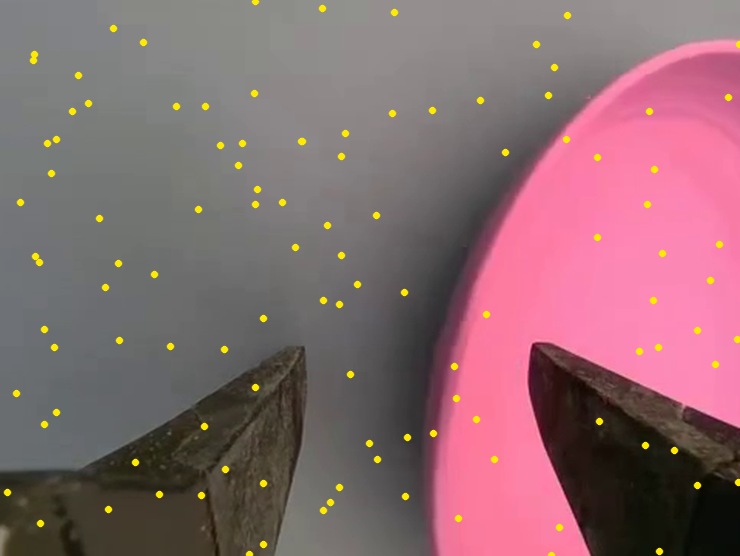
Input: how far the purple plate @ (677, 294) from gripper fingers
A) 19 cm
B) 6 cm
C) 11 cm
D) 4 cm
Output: C
